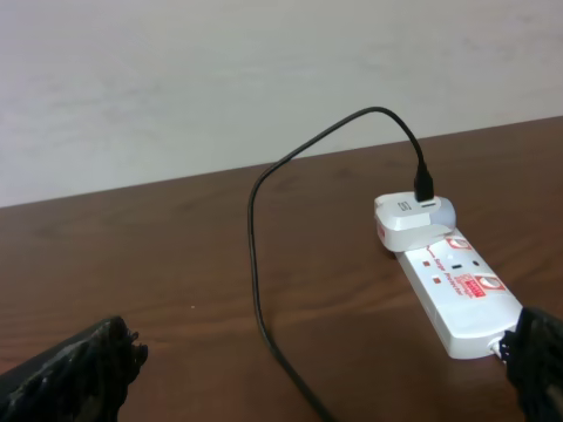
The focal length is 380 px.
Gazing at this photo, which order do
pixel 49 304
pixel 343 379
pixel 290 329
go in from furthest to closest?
pixel 49 304
pixel 290 329
pixel 343 379

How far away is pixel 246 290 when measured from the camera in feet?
1.193

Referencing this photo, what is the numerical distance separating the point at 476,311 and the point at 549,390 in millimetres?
212

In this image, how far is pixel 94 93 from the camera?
0.556 meters

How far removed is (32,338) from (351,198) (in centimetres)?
35.7

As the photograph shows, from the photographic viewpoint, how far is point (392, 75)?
1.854 ft

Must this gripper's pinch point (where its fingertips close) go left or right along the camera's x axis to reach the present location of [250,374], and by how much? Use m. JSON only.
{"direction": "left", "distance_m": 0.030}

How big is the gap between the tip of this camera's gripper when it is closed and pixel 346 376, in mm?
194

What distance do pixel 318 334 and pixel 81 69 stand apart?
483 mm

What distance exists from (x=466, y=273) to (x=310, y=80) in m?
0.376

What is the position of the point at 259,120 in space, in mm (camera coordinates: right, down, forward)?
(-32, -139, 586)

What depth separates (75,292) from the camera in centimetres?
41.1

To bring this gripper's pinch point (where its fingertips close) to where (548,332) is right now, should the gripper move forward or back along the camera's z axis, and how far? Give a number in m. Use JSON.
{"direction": "back", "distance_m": 0.019}

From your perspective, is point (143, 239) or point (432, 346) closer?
point (432, 346)

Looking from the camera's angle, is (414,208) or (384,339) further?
(414,208)

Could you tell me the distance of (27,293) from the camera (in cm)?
42.6

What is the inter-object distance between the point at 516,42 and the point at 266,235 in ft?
1.589

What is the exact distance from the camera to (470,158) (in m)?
0.530

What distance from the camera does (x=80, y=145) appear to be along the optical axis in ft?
1.946

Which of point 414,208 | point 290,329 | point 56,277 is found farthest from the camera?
point 56,277

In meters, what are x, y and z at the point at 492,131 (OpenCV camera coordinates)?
(0.349, -0.131, 0.600)

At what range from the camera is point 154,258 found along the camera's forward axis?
0.438m

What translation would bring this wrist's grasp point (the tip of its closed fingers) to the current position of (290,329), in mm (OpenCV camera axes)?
(0, 63, 218)

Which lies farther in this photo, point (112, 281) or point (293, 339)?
point (112, 281)

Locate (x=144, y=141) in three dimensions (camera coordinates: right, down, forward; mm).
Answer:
(-205, -106, 593)

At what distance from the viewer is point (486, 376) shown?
24.4 cm

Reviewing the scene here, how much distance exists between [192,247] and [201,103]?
0.237 metres
